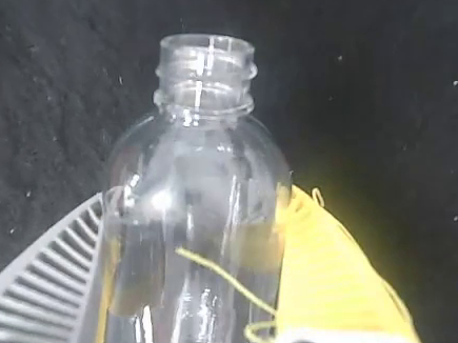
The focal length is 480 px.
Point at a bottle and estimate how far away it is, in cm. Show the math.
Position in the image: (168, 313)
Edges: (104, 209), (275, 223)
Size in the image = sqrt((275 - 104)**2 + (223 - 209)**2) = 172 px
Actual size ~ 3.9 cm
Distance = focal length * actual size / size in the image = 480 * 3.9 / 172 = 10.9 cm
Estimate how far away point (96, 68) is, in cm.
15.8
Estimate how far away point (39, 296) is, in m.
0.088
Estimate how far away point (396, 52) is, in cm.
15.7
